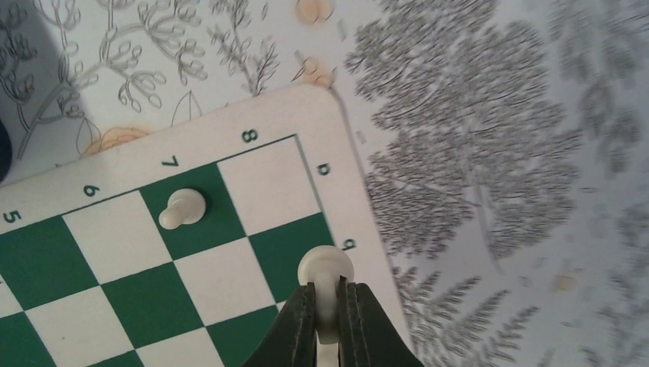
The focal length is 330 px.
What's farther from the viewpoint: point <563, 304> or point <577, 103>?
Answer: point <563, 304>
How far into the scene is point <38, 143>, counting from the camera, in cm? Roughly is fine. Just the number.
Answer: 14
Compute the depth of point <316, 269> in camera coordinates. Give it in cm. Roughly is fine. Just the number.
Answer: 10
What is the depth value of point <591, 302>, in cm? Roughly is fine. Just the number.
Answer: 17
